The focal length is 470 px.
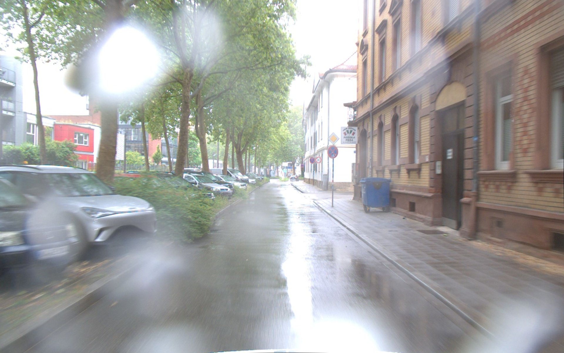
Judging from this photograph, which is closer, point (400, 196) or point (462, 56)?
point (462, 56)

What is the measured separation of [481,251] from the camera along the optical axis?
8742 mm

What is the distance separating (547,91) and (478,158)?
8.82 feet

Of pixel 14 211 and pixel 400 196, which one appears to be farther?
pixel 400 196

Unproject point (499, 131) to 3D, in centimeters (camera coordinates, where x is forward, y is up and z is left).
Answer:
(1032, 86, -464)

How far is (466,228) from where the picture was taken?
1109cm

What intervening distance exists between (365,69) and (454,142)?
1315 cm

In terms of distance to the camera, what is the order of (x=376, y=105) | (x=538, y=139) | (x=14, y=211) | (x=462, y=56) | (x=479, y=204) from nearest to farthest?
(x=14, y=211) < (x=538, y=139) < (x=479, y=204) < (x=462, y=56) < (x=376, y=105)

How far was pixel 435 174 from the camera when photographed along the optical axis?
13.6m

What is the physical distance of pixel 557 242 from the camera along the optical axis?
7.94 meters

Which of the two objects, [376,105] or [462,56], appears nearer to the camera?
[462,56]

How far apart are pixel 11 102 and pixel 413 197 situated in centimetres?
4355

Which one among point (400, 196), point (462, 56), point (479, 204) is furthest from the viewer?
point (400, 196)

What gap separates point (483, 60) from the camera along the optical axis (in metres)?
10.6

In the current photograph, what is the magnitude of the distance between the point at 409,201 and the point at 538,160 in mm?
7987

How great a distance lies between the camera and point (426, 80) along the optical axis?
47.5 feet

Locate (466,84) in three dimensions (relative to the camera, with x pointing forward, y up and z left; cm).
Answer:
(1143, 205, -433)

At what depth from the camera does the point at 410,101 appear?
53.7 feet

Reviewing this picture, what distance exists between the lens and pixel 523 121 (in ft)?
29.2

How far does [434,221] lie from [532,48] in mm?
5973

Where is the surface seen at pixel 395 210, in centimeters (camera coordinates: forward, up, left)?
(1793, -131, -413)

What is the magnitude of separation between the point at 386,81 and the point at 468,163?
756cm

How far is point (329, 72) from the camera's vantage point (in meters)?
40.6
